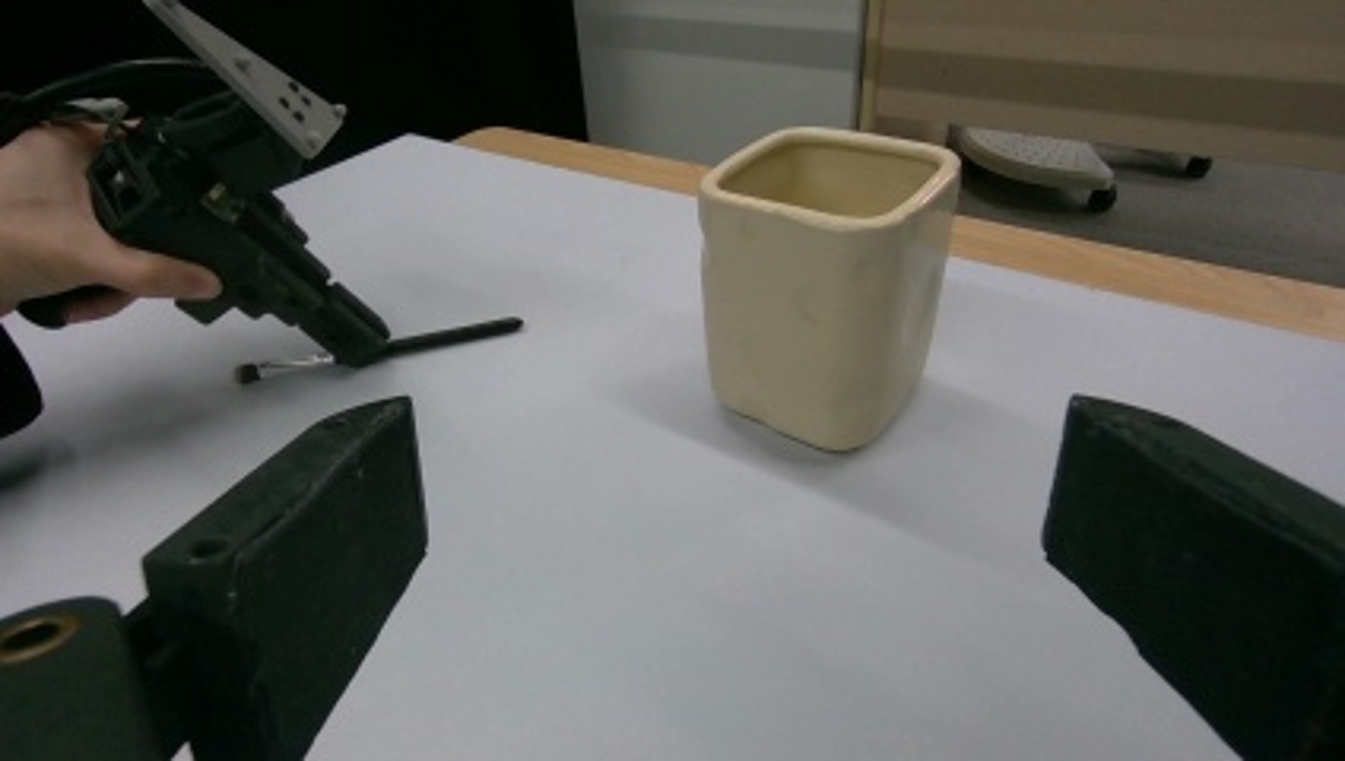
How wide is the cup where the fingers would close on it? Use a full sentence.
=> The cup is roughly 9.5 centimetres across.
The cup — depth? Use a full sentence.
=> The cup has a depth from the camera of 23.9 centimetres.
